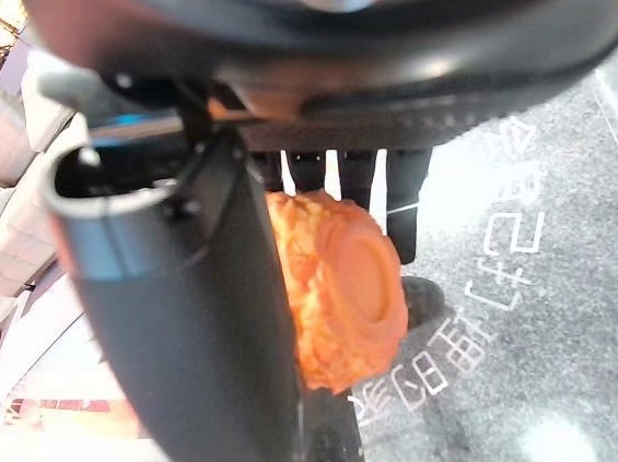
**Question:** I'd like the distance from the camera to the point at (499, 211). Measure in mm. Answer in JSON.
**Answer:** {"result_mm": 134}

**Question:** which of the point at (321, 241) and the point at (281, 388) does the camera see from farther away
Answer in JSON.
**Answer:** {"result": "point at (321, 241)"}

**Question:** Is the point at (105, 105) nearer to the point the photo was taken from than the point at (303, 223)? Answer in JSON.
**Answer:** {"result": true}

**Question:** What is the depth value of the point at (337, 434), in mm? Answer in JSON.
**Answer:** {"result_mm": 111}

